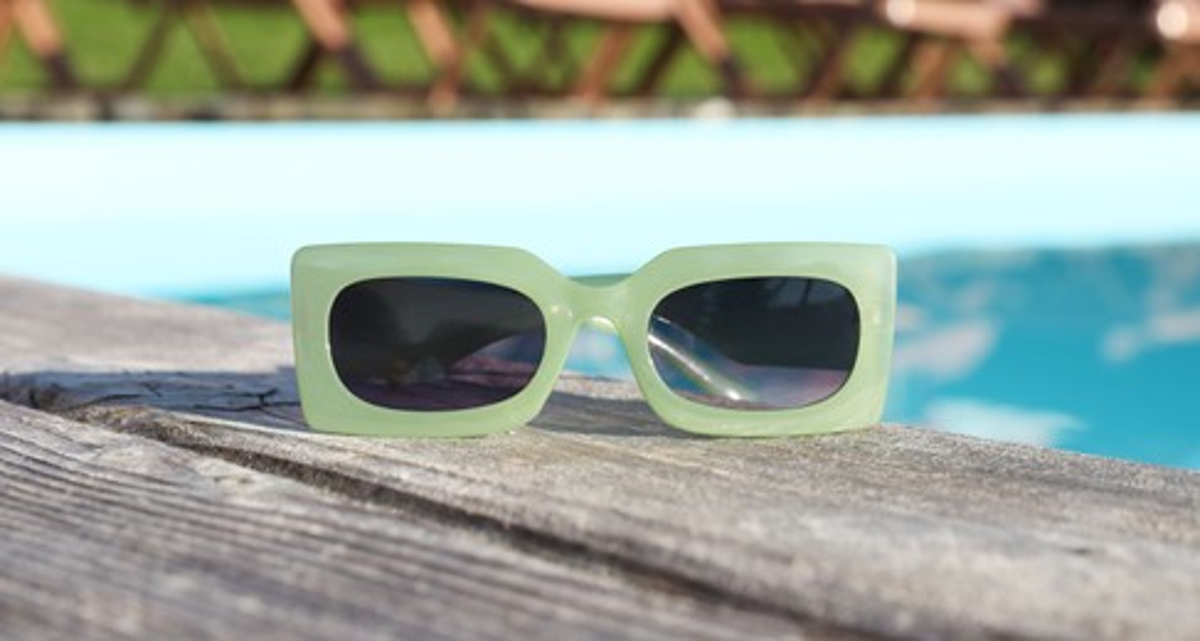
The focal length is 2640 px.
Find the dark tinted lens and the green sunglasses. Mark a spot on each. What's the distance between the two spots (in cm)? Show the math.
Dark tinted lens: pixel (434, 343), depth ≈ 63.6 cm
Green sunglasses: pixel (533, 319), depth ≈ 63.7 cm
Difference in the image plane ≈ 2.4 cm
Depth difference = 63.7 - 63.6 = 0.1 cm
Distance = √(difference in the image plane² + depth difference²) = √(2.4² + 0.1²) = 2.4 cm
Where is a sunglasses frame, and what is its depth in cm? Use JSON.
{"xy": [572, 316], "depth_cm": 63.7}
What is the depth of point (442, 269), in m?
0.628
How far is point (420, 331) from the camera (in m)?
0.635
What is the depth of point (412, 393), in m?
0.629
